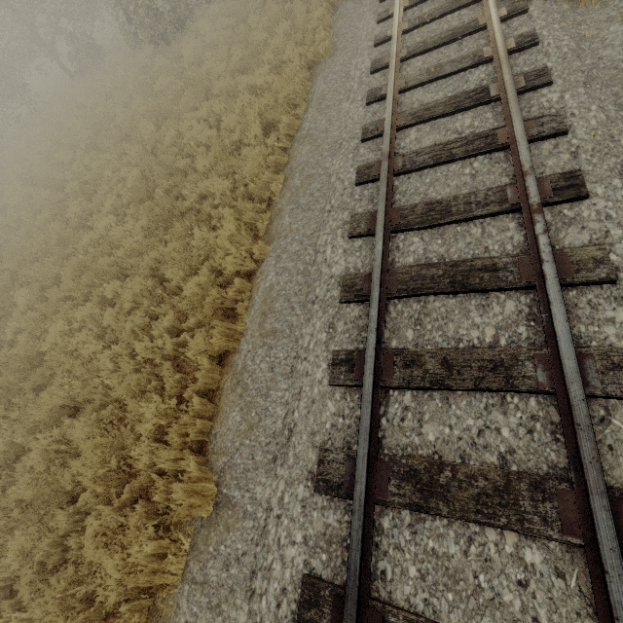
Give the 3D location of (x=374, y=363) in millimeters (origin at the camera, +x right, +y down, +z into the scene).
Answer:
(602, 499, 2984)

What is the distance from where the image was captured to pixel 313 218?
491 centimetres

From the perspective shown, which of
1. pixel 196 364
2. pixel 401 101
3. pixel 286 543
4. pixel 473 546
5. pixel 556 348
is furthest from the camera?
pixel 401 101

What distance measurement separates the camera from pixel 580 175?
125 inches

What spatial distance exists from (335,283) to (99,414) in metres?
4.78

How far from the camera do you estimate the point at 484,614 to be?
2.09 metres

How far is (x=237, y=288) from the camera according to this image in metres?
5.23

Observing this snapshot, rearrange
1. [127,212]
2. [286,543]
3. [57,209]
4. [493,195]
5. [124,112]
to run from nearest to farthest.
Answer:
[286,543] → [493,195] → [127,212] → [57,209] → [124,112]

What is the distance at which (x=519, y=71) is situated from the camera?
4312 millimetres

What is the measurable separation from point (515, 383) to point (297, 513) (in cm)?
224

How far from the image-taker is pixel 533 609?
2006 millimetres

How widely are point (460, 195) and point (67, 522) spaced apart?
7.04 m

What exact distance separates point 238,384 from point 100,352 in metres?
3.85

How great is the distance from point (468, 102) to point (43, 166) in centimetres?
1861

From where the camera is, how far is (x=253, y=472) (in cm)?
338

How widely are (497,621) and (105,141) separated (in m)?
16.5

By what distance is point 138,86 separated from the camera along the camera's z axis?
566 inches

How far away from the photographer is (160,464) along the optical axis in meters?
4.23

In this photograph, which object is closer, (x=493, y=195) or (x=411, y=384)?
(x=411, y=384)

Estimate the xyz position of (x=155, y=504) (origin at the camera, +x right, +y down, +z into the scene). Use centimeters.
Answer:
(-218, 269, 434)

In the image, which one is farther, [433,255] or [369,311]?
[433,255]

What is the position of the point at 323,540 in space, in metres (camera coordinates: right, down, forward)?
(0.10, 1.97, 2.68)

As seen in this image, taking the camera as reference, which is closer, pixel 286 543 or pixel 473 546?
pixel 473 546
